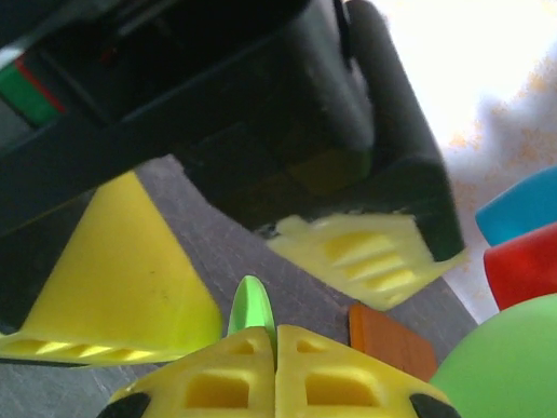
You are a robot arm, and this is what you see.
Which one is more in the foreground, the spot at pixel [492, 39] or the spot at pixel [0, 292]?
the spot at pixel [0, 292]
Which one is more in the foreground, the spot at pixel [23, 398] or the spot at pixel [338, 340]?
the spot at pixel [23, 398]
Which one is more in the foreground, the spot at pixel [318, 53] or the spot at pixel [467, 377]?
the spot at pixel [318, 53]
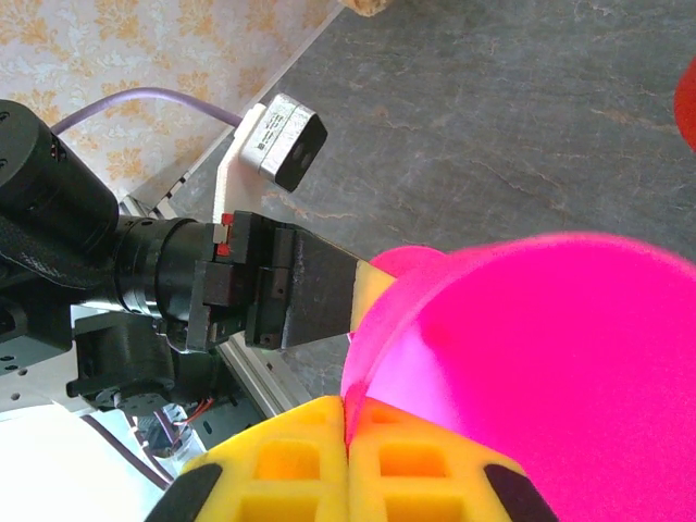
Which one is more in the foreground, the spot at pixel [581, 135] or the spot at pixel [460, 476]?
the spot at pixel [460, 476]
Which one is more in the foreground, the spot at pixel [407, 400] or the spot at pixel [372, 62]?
the spot at pixel [407, 400]
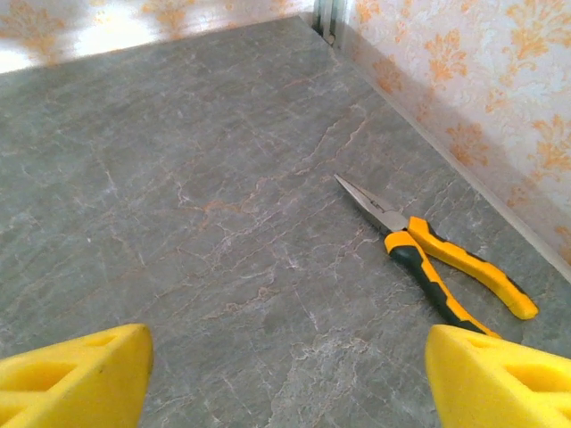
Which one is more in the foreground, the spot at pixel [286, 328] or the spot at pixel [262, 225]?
the spot at pixel [286, 328]
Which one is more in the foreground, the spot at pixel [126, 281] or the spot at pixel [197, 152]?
the spot at pixel [126, 281]
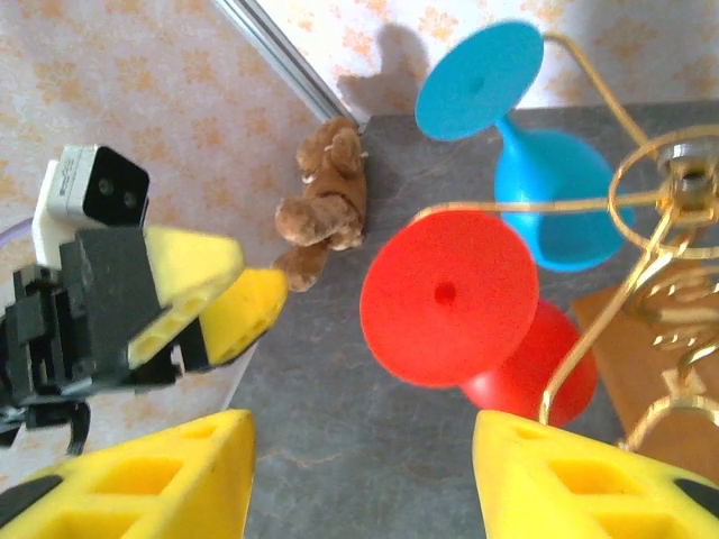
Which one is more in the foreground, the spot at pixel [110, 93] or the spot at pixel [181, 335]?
the spot at pixel [181, 335]
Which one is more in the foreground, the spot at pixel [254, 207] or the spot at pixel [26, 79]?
the spot at pixel [26, 79]
